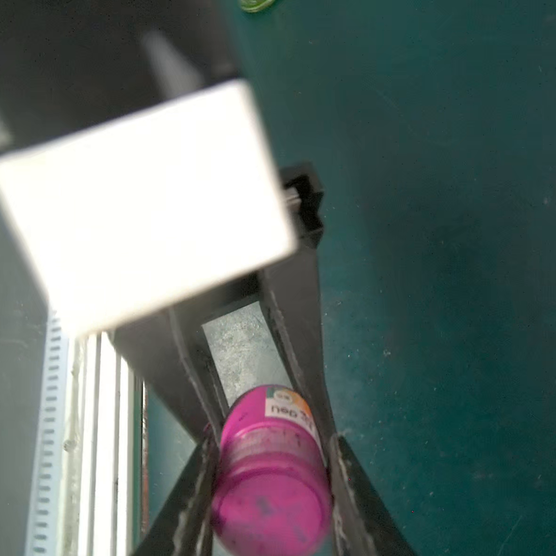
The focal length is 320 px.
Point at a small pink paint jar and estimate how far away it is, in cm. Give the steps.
Pixel: (270, 496)
Edges: (217, 474), (326, 474)
Apparent span = 326 - 217 = 109 px
Real span ~ 2.9 cm
Distance = focal length * real span / apparent span = 320 * 2.9 / 109 = 8.5 cm
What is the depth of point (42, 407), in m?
0.387
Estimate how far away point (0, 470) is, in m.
0.386
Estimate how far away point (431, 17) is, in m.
0.342
